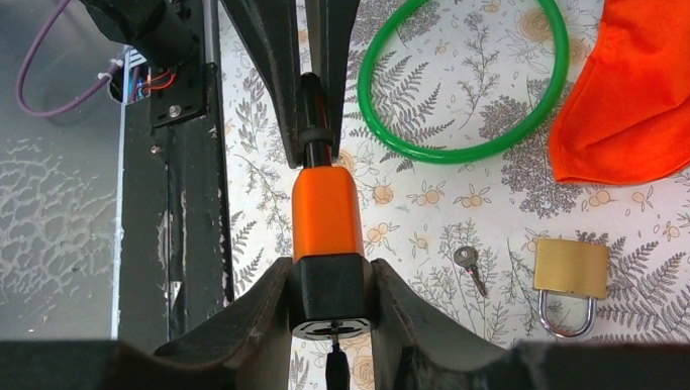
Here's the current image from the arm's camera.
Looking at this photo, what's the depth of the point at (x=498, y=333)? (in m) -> Around 0.328 m.
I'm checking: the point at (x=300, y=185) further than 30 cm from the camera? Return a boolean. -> false
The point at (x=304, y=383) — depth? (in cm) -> That's 35.2 cm.
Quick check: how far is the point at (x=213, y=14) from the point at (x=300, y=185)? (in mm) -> Somewhere around 508 mm.
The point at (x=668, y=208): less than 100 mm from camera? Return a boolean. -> false
